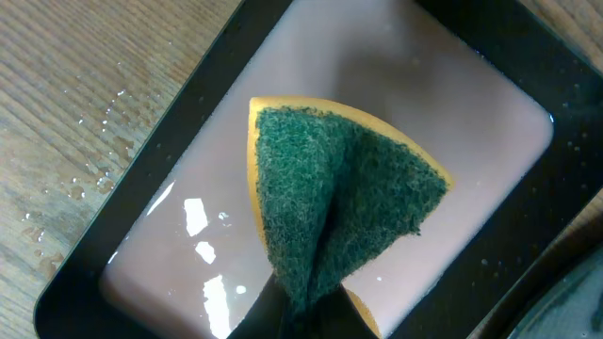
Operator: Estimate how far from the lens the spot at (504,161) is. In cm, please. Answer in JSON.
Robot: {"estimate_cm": 18.2}
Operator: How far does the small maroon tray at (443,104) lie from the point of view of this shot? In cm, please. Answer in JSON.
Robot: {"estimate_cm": 17.7}
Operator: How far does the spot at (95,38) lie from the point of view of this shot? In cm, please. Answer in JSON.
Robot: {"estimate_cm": 17.2}
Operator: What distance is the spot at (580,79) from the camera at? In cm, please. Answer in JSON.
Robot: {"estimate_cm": 14.7}
